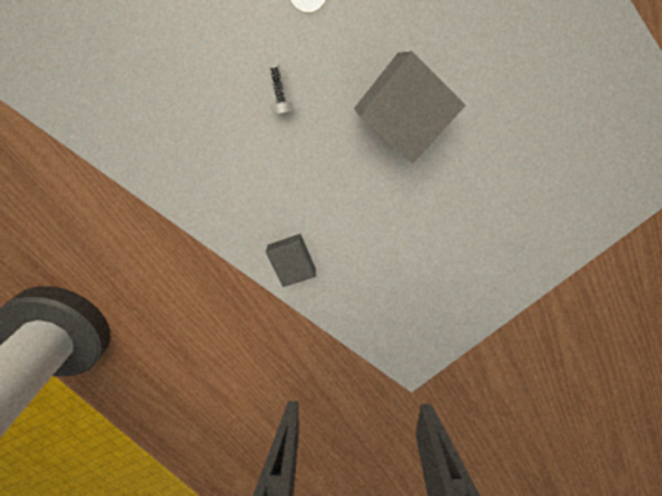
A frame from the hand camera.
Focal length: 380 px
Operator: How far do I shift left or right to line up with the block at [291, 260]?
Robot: Left: 1.6 inches
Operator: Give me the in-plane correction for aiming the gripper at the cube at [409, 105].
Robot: Right: 1.5 inches; up: 2.8 inches
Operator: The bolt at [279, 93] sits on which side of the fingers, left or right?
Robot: Left
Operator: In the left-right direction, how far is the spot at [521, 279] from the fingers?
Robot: Right: 6.4 inches
